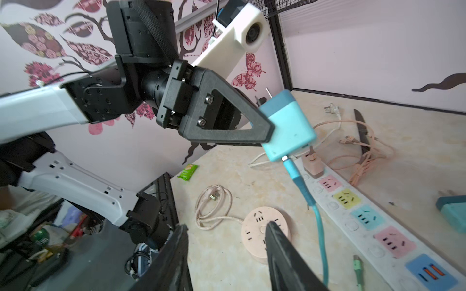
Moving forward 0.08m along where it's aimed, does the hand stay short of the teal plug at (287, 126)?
nope
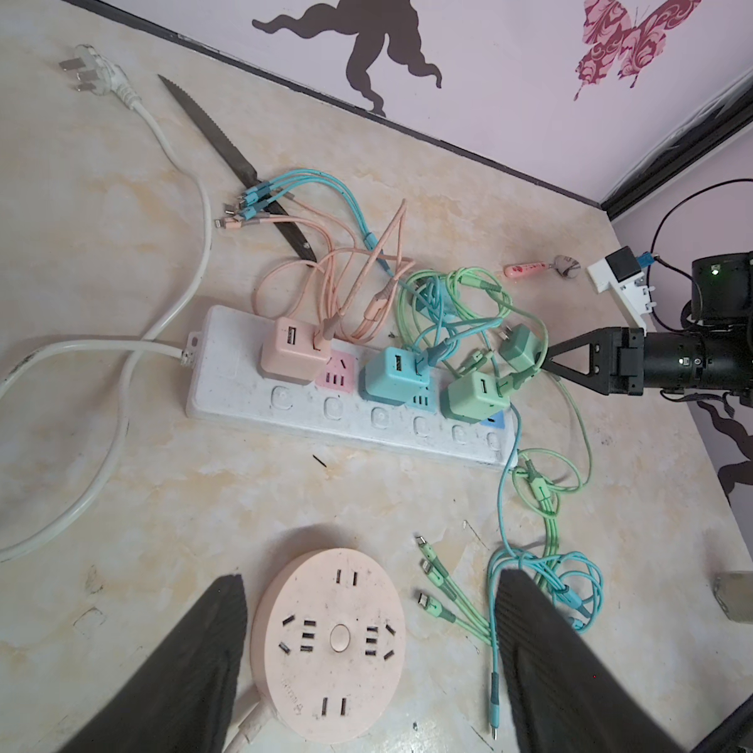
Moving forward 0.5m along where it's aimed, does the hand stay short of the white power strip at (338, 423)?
nope
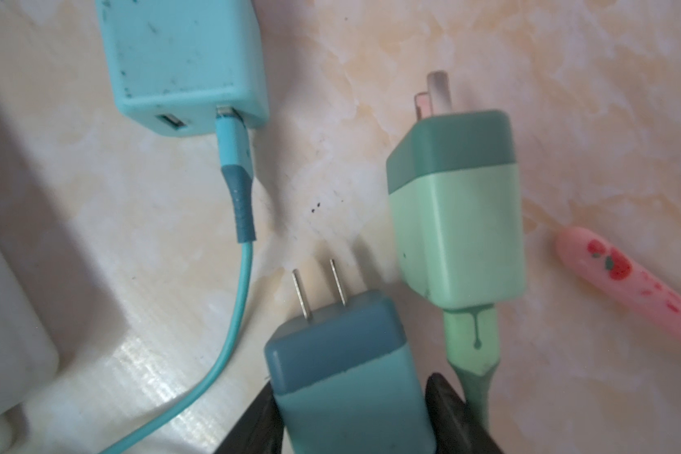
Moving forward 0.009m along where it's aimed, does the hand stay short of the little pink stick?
yep
